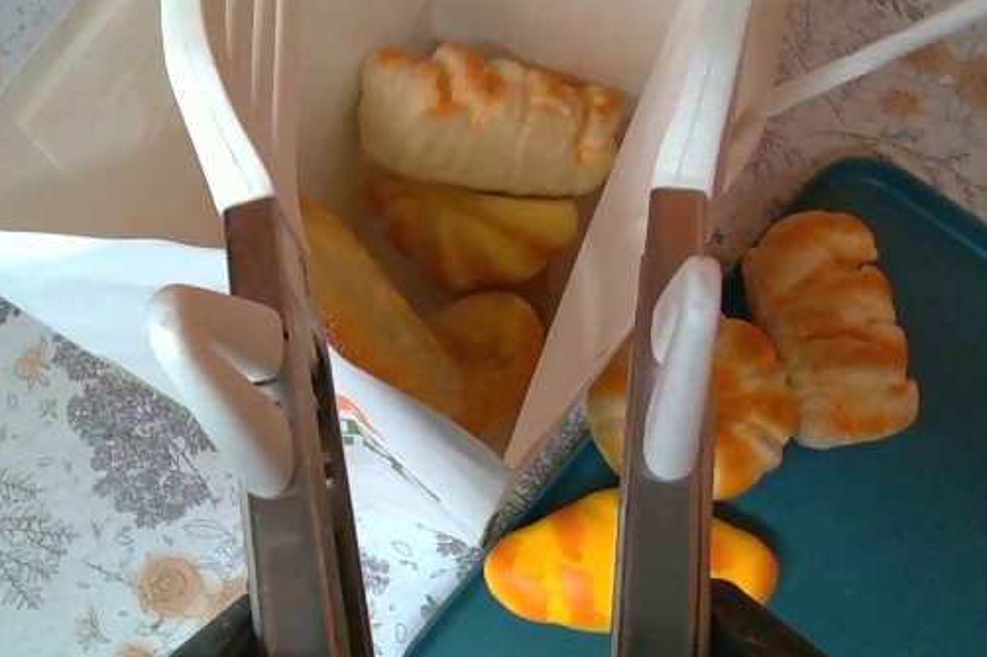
Sideways and up-down adjustment to point the claw at the teal tray at (940, 636)? A rough figure will do. Tell me briefly. Answer 'None' if you can't see it.
Just 8 inches to the right and 8 inches down.

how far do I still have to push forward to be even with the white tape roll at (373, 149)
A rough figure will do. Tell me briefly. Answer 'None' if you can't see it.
None

find the forward offset of the orange roll at (571, 565) from the fingertips along the gripper's pointing direction
A rough figure will do. Tell me briefly. Answer 'None' if you can't see it.
It's 7 inches.

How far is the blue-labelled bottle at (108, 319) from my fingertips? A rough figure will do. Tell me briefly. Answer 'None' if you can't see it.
None

